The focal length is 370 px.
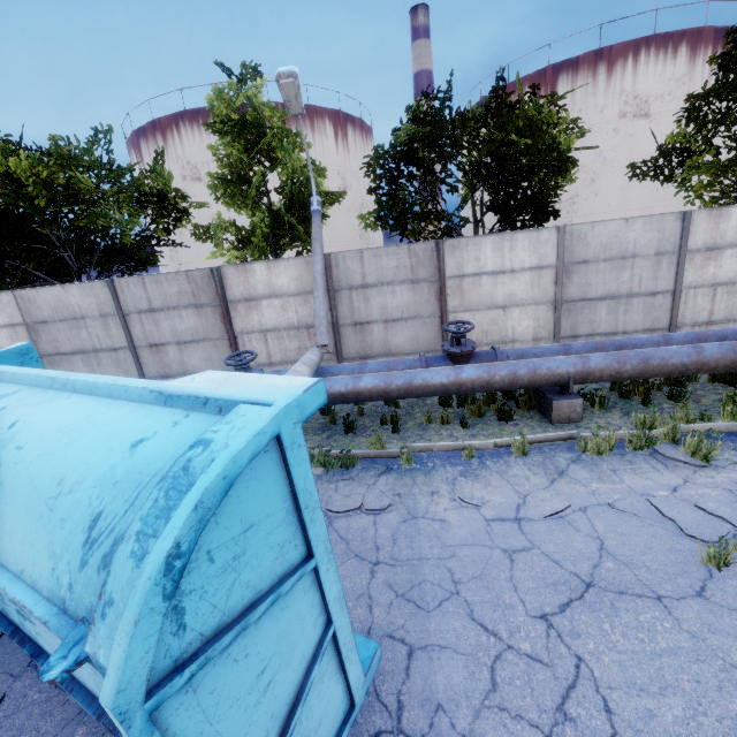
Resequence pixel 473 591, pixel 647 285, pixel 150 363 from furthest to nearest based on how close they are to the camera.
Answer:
pixel 150 363
pixel 647 285
pixel 473 591

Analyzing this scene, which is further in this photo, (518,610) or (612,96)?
(612,96)

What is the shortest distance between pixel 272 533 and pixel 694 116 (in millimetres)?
15323

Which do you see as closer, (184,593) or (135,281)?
(184,593)

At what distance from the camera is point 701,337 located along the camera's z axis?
7609mm

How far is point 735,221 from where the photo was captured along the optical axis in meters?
8.74

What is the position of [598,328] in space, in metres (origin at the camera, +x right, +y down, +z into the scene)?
(6.02, -1.04, 9.66)

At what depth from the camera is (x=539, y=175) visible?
1353 centimetres

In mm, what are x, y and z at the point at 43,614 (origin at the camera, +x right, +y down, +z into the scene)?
(-1675, 1266, 1897)

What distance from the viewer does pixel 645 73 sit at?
5800cm

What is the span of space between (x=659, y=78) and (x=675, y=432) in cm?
8074

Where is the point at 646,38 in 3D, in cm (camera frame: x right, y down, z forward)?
(4283, -5081, 5675)

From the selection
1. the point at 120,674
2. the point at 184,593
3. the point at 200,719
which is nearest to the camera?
the point at 120,674

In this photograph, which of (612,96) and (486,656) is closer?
(486,656)

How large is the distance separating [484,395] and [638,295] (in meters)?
4.99

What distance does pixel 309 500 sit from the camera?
233 cm

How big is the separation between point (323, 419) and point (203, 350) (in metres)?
4.26

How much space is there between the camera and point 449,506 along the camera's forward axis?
534 centimetres

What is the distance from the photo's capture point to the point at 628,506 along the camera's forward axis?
193 inches

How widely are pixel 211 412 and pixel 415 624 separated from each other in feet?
9.91

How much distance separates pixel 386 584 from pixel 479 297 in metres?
7.36

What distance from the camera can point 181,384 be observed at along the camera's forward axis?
8.87 feet

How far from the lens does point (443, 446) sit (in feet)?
22.2
